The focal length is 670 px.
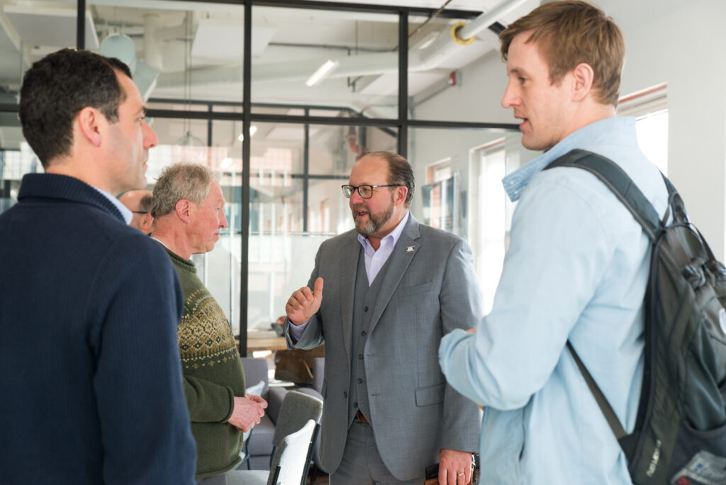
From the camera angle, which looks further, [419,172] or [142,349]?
[419,172]

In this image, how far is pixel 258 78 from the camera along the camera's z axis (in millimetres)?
5746

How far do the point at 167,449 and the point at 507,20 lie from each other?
576 centimetres

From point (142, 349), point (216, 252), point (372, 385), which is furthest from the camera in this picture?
point (216, 252)

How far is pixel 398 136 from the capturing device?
595cm

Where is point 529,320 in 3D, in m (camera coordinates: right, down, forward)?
(0.28, 0.13, 1.12)

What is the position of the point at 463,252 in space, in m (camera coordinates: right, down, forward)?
(0.37, 0.04, 2.48)

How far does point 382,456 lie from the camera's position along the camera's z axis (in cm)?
227

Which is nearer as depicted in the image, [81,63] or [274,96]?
[81,63]

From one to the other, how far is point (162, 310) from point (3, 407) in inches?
12.1

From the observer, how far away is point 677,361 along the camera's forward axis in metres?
1.09

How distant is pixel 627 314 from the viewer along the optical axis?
3.83ft

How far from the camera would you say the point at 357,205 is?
2633mm

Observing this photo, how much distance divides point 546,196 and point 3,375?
0.96m

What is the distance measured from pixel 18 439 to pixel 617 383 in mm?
1017

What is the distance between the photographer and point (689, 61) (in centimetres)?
436

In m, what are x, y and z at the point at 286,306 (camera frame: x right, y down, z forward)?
(-0.28, 0.23, 2.42)

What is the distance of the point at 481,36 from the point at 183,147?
282 cm

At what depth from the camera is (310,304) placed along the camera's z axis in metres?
2.34

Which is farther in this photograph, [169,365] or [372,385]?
[372,385]

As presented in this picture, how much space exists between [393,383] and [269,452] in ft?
9.88

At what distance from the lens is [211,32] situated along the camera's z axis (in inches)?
224

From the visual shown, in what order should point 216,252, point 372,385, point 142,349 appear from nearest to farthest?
1. point 142,349
2. point 372,385
3. point 216,252
